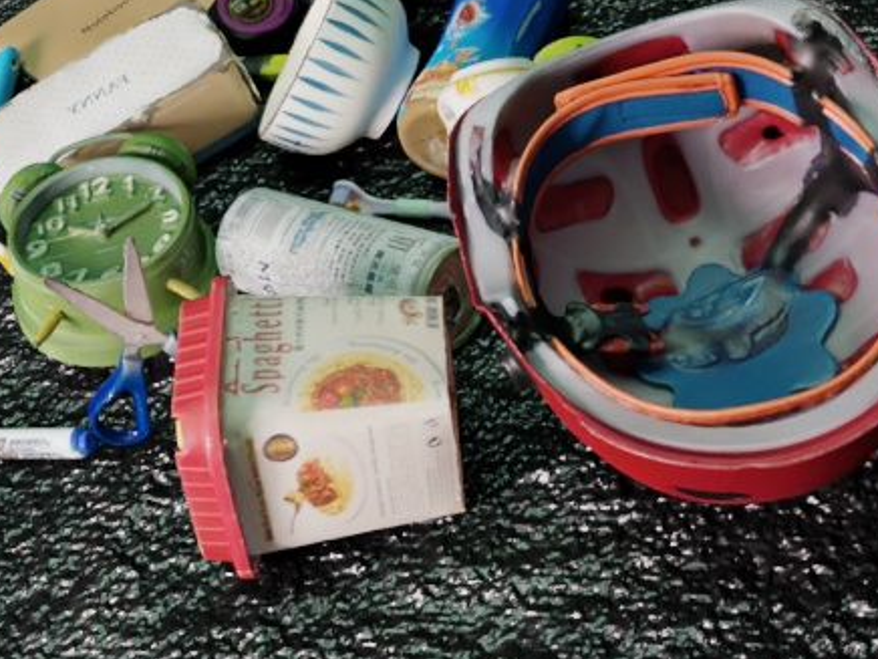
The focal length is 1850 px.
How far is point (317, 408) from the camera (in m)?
0.804
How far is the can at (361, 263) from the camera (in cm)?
97.0
